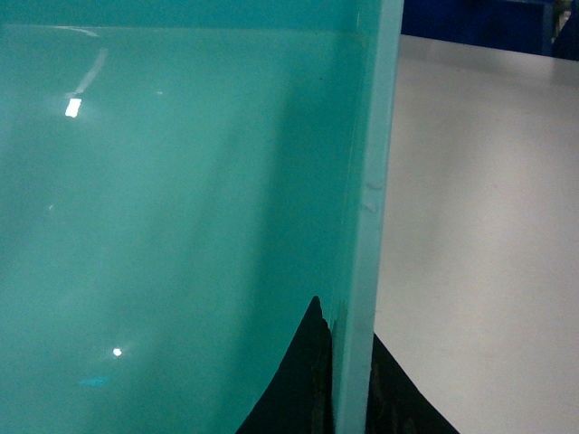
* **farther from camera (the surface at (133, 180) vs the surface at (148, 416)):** surface at (133, 180)
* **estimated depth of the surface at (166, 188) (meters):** 0.171
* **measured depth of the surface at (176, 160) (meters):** 0.174
